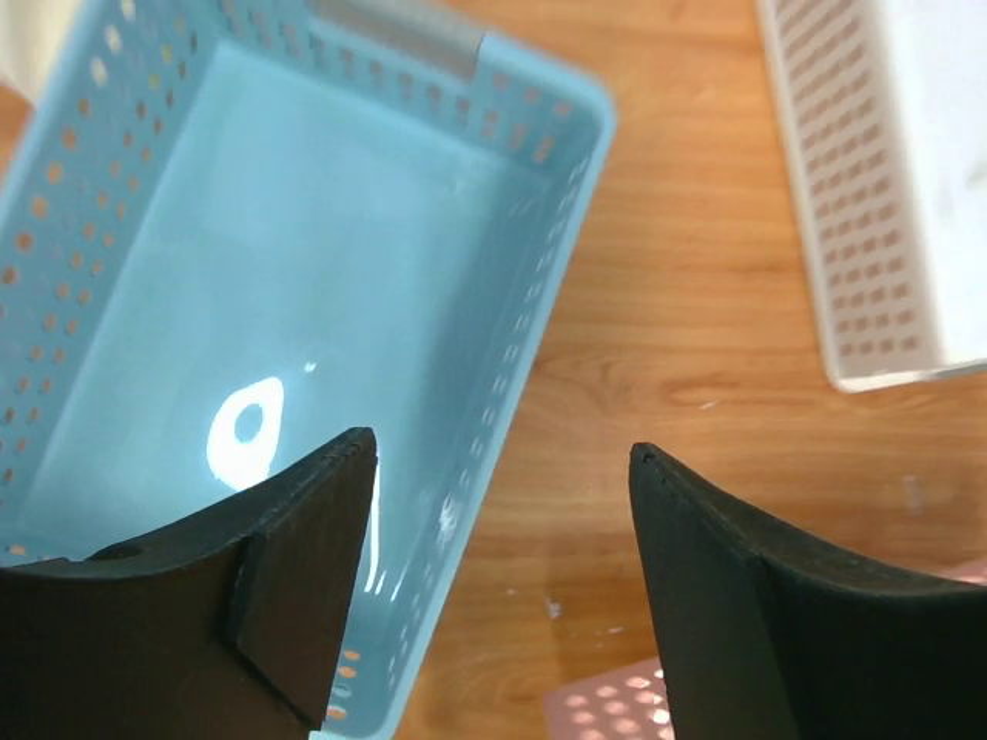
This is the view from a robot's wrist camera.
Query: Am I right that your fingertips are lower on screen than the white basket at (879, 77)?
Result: Yes.
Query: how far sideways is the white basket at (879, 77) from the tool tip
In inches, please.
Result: Lining my fingers up with the white basket at (879, 77) takes a sideways move of 7.7 in right.
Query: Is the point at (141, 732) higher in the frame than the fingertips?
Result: No.
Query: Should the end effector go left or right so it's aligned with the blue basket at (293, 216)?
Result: Relative to the gripper, the blue basket at (293, 216) is on the left.
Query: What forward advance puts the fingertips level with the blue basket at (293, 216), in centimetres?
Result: Along the gripper's pointing direction, the blue basket at (293, 216) lies ahead of the fingertips by 19.3 cm.
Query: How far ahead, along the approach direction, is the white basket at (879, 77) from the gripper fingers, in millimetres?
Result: In the gripper's forward direction, the gap from the tips to the white basket at (879, 77) measures 248 mm.
